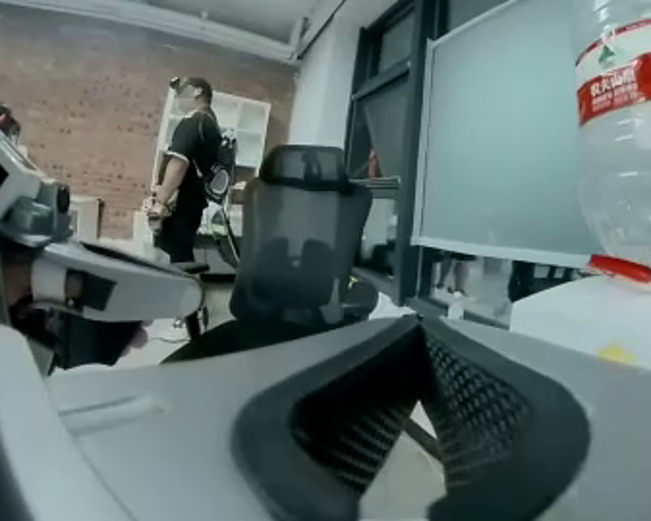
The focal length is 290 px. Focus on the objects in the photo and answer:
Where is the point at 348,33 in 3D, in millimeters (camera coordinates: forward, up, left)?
(2039, 1905, -83)

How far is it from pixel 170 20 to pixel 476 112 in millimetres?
2890

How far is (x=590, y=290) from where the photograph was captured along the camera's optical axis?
0.248 m

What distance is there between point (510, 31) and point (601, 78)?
1144mm

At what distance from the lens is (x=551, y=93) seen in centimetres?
73.6

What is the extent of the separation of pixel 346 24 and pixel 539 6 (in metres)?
1.819

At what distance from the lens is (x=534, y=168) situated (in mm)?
870

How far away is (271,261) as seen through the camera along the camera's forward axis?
1144 millimetres

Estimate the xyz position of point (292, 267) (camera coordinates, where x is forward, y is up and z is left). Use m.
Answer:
(1.130, -0.026, 0.120)

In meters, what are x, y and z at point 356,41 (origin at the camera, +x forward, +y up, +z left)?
(2.068, 1.853, -0.159)

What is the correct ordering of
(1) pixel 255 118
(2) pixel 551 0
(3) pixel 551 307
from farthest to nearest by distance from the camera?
(1) pixel 255 118 → (2) pixel 551 0 → (3) pixel 551 307

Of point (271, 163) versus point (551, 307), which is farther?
point (271, 163)

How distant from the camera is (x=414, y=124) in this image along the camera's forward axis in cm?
145.3

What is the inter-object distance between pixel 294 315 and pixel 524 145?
1.111 meters

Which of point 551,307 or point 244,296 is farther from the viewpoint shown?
point 244,296

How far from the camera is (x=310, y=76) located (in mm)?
2470

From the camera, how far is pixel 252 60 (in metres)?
2.754

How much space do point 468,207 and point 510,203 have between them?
0.242 m

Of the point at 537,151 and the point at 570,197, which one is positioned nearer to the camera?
the point at 570,197

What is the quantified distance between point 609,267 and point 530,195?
2.769ft

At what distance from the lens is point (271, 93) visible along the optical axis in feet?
9.472

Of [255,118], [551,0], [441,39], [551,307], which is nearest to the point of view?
[551,307]

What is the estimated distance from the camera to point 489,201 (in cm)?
109.8
